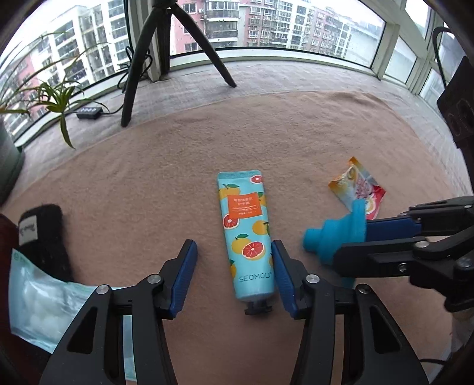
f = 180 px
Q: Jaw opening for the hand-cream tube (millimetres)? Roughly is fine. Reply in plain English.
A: From the image, the width of the hand-cream tube is estimated at 30 mm.
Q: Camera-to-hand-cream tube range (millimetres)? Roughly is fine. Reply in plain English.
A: The camera sees the hand-cream tube at a depth of 120 mm.
